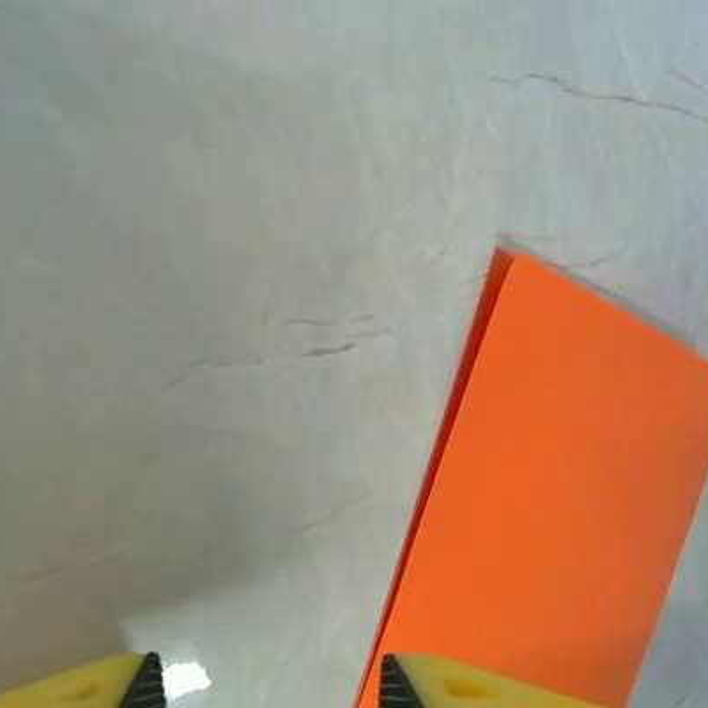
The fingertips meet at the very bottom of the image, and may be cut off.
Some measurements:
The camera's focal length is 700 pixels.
the orange sheet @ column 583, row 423 side relative to gripper (left/right) = Right
end effector to the orange sheet axial = 6 cm
